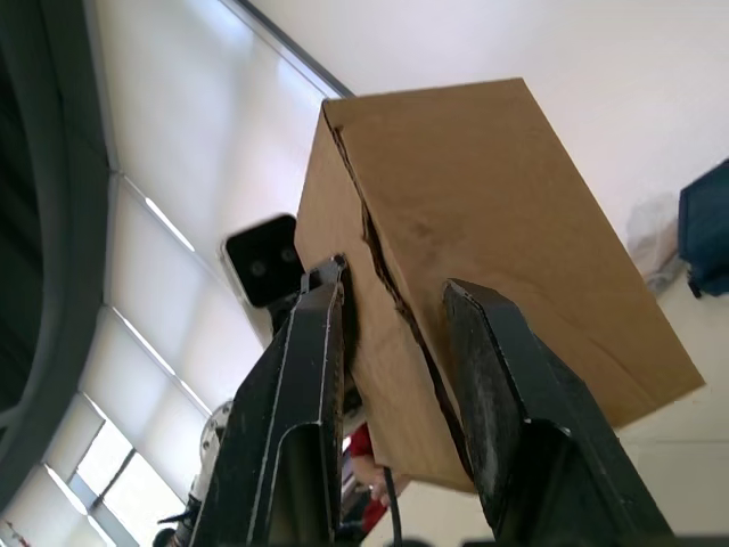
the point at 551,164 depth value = 13.1 cm.
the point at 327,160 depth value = 12.7 cm.
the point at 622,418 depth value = 9.7 cm.
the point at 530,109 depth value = 13.9 cm.
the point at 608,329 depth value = 10.7 cm.
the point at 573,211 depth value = 12.6 cm.
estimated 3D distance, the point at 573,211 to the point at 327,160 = 7.1 cm.
